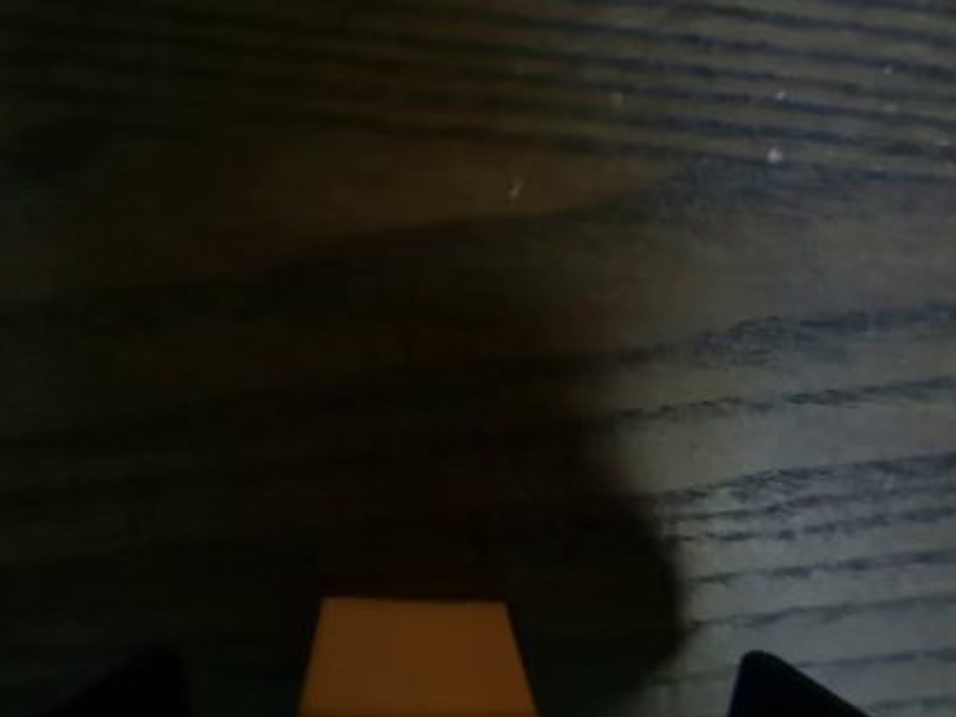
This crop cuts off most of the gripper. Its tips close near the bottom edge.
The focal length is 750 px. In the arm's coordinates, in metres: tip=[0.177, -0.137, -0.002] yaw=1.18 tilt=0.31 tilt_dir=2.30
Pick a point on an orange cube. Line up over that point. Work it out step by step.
Orange cube: at (416, 711)
Going straight down, the gripper lands at: (451, 698)
Offset right in the image ≈ -0.005 m
Offset up in the image ≈ 0.009 m
Image right, in the arm's axes = (cos(yaw), sin(yaw)) = (cos(1.18), sin(1.18)) = (0.381, 0.925)
Image up, in the arm's axes = (-sin(yaw), cos(yaw)) = (-0.925, 0.381)
Move = offset right * image right + offset up * image up = -0.005 * (0.381, 0.925) + 0.009 * (-0.925, 0.381) = (-0.010, -0.001) m
Target = tip + move = (0.177, -0.137) + (-0.010, -0.001) = (0.167, -0.138) m
Length of the move = sqrt((-0.010)^2 + (-0.001)^2) = 0.010 m
Already lined up (within 0.02 m)? 0.010 < 0.02, so yes
